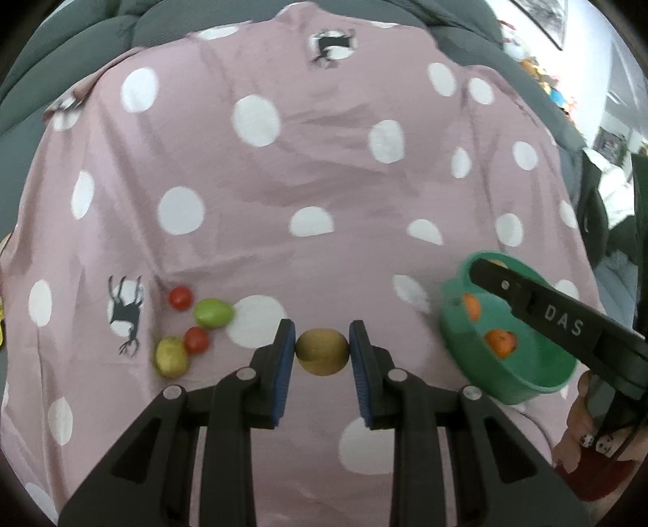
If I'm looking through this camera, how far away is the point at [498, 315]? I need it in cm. 29 centimetres
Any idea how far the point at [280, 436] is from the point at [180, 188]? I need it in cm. 32 centimetres
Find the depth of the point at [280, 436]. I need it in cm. 18 centimetres
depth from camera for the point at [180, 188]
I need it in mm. 287 millimetres
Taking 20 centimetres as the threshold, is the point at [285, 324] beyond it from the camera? no
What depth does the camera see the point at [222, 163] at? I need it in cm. 30 centimetres
